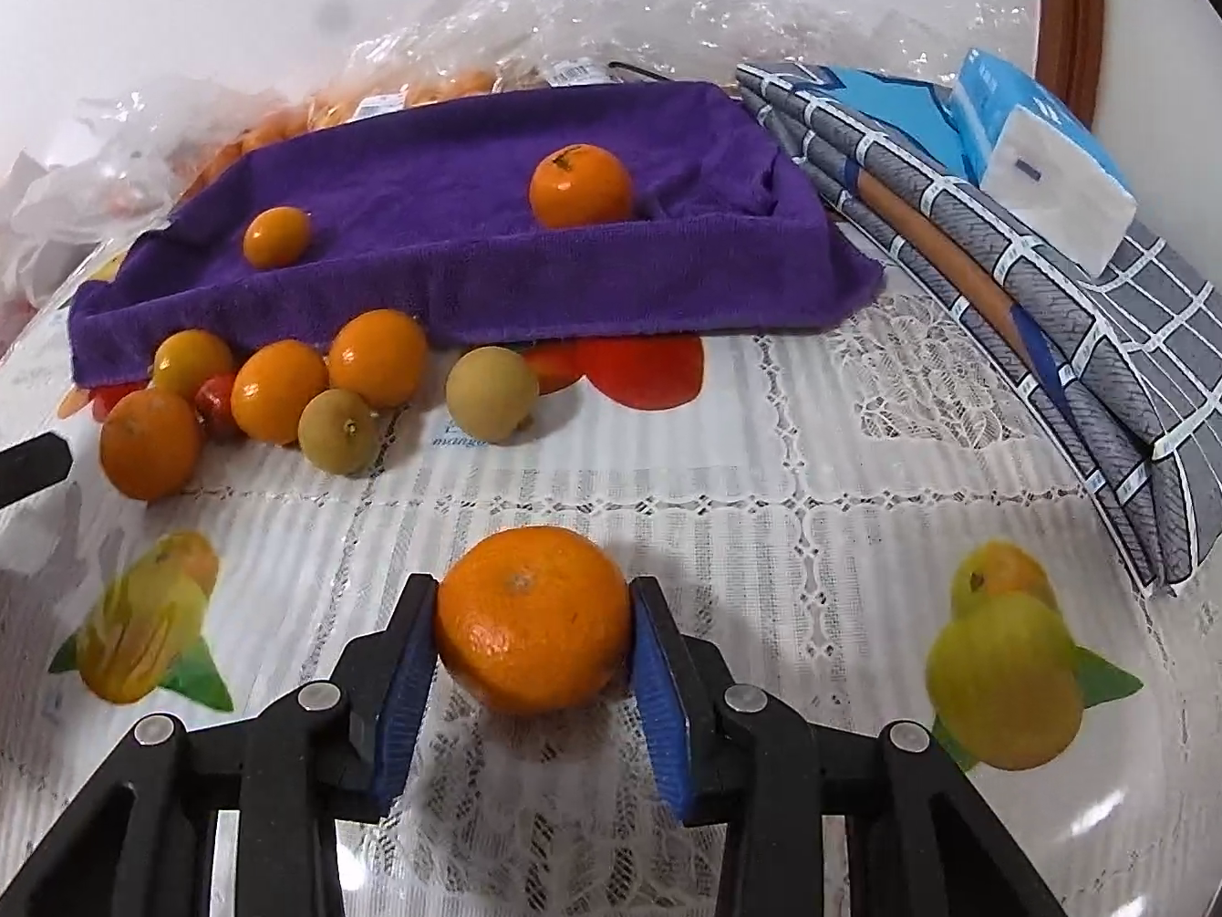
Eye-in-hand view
Moving the large orange at column 533, row 624 so it sits at the purple towel at column 418, row 208: farther from the camera, or closer to the camera?
farther

Given a maximum jaw aperture of 60 mm, is the large orange at column 533, row 624 too wide to be grasped between the jaws? Return a boolean.
false

With respect to the picture, does the large orange at column 533, row 624 head down or up to reach the purple towel at column 418, row 208?
up

